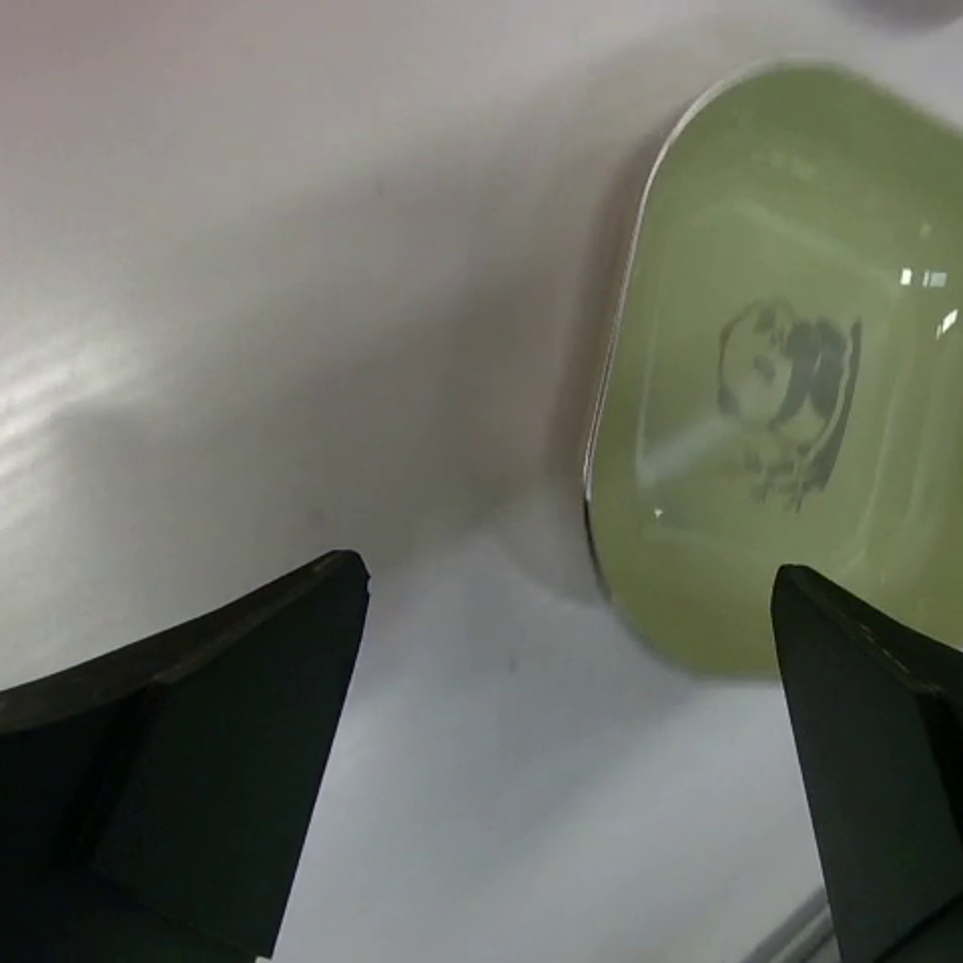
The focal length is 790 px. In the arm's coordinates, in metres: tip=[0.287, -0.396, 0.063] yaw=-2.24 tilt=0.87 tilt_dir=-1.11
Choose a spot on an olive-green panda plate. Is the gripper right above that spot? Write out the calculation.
Olive-green panda plate: pixel (829, 392)
Where the gripper would land: (483, 536)
Gap right in the picture ≈ 0.106 m
Gap up in the picture ≈ 0.035 m
Picture right, in the arm's axes = (cos(yaw), sin(yaw)) = (cos(-2.24), sin(-2.24)) = (-0.620, -0.784)
Picture up, in the arm's axes = (-sin(yaw), cos(yaw)) = (0.784, -0.620)
Move = gap right · picture right + gap up · picture up = 0.106 · (-0.620, -0.784) + 0.035 · (0.784, -0.620) = (-0.038, -0.105) m
Target = tip + move = (0.287, -0.396) + (-0.038, -0.105) = (0.249, -0.501) m
Distance to move = √((-0.038)² + (-0.105)²) = 0.112 m
Lined up (within 0.02 m)? 0.112 ≥ 0.02, so no
